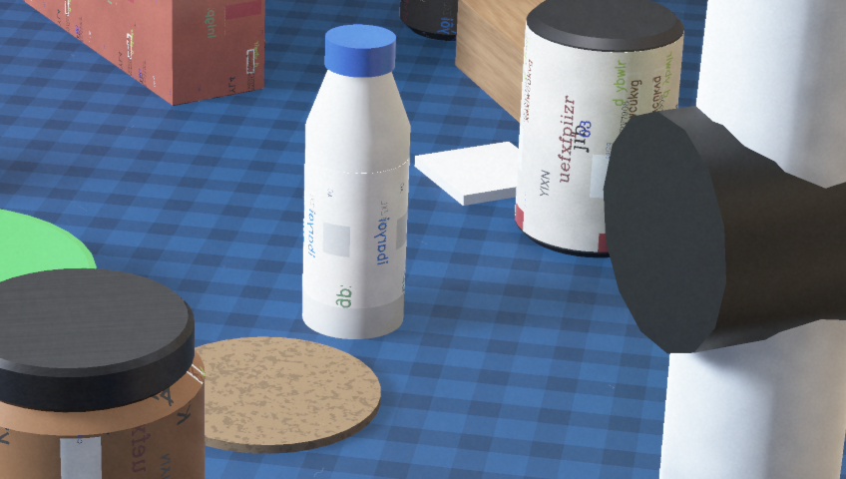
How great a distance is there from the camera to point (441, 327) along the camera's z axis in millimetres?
1088

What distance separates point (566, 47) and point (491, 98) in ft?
0.76

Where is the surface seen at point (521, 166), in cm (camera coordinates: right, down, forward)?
(4.7, -3.5, 116.8)

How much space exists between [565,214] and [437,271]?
67 mm

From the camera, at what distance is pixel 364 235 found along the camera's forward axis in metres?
1.05

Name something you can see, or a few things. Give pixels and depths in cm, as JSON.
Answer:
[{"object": "bottle", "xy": [356, 190], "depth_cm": 104.5}, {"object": "tile", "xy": [474, 172], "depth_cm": 123.8}]

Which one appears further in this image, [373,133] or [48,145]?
[48,145]

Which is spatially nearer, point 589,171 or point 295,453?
point 295,453

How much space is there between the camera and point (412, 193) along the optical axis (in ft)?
4.02

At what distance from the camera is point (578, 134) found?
1.13m

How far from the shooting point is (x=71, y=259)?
1090mm

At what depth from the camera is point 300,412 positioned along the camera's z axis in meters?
1.00

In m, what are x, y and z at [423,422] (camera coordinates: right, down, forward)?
(0.000, 0.075, 1.008)

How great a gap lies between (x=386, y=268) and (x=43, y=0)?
0.46 m

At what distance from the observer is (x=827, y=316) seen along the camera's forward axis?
0.76 m

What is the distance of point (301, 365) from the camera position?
104.1cm

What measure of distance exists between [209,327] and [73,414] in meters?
0.34

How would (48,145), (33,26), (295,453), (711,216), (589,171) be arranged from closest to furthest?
(711,216) → (295,453) → (589,171) → (48,145) → (33,26)
